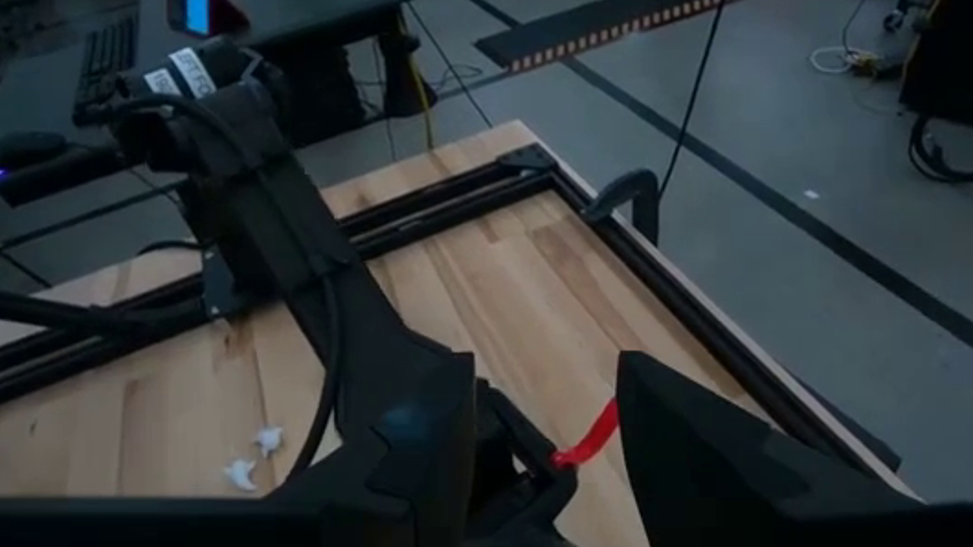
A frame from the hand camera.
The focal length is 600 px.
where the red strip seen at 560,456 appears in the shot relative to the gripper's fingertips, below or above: below
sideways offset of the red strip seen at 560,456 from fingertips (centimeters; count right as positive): 2.6
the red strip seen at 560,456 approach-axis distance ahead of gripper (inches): 5.7
